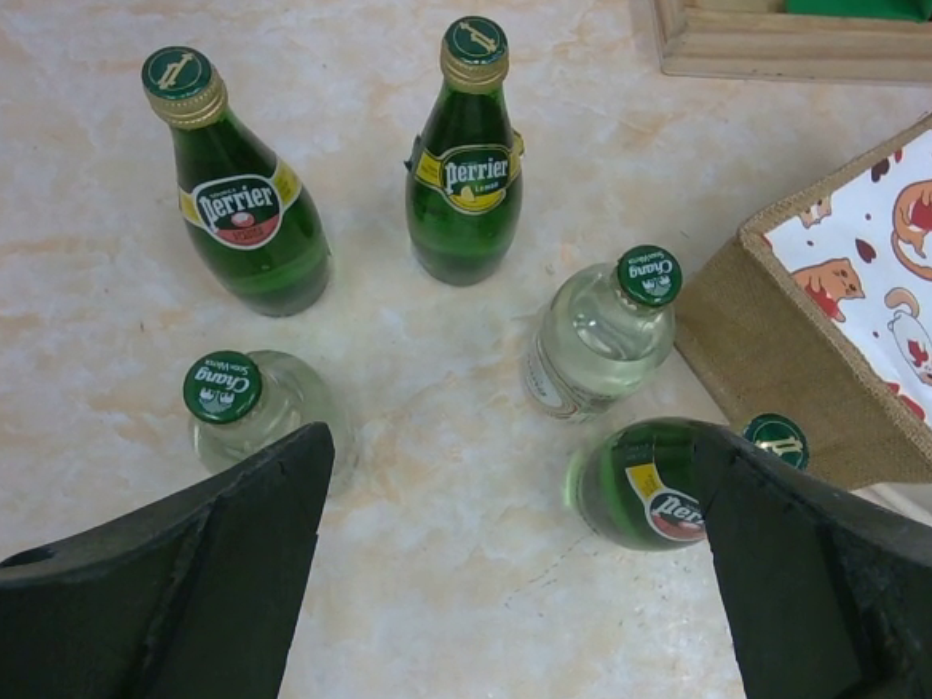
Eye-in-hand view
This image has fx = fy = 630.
1. left/right distance from the fingertips to the lemon Perrier bottle at (465, 185)
Left 2.5 centimeters.
2. what's the side-to-side gap from the fingers to the green bottle at (648, 485)
Right 6.0 centimeters.
3. If the gripper moves 39 centimeters in the direction it points, is it still short of the lemon Perrier bottle at (465, 185), or not?
No.
4. how far ahead along the gripper direction is the green bottle at (648, 485)
~5.5 centimeters.
